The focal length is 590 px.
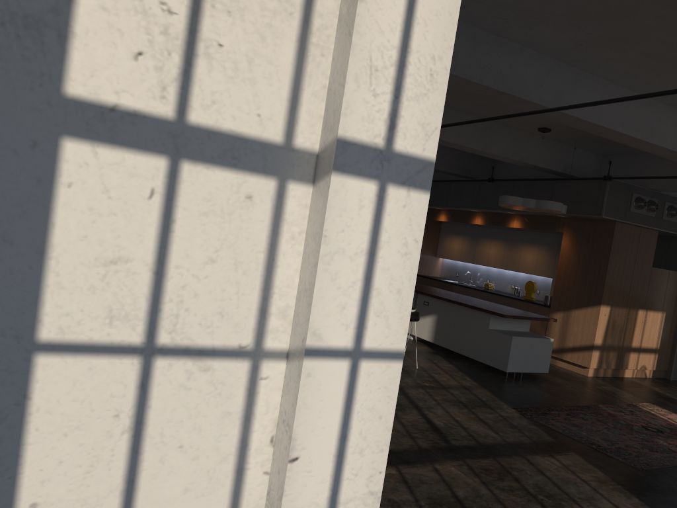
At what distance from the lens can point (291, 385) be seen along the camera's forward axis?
2024 mm

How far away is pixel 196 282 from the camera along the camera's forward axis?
1887 millimetres

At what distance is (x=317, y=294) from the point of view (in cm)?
195

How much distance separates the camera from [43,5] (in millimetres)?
1591

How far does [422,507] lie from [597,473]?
2.13 meters

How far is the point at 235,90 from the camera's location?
187 cm

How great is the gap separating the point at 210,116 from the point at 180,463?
1.13 meters

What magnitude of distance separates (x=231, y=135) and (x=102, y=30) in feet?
1.51

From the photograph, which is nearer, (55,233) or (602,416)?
(55,233)

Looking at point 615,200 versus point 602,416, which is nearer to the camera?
point 602,416

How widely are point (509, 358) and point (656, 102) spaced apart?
13.2ft

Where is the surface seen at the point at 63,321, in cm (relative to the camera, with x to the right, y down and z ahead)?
(-88, 16, 171)

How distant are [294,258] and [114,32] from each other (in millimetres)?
878

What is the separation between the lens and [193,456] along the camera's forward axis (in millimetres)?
1954

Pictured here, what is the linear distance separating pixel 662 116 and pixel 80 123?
7.24 m

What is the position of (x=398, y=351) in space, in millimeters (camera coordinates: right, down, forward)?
(131, 311, 2148)

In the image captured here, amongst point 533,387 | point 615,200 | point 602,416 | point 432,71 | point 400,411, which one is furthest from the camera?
point 615,200

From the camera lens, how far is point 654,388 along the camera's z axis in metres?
9.95

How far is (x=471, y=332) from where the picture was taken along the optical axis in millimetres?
9598

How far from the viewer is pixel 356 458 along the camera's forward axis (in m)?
2.11

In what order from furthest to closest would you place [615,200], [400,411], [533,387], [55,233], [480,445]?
[615,200]
[533,387]
[400,411]
[480,445]
[55,233]

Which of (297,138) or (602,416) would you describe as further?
(602,416)

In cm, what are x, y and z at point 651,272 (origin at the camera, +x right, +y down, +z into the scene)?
(519, 10, 1054)
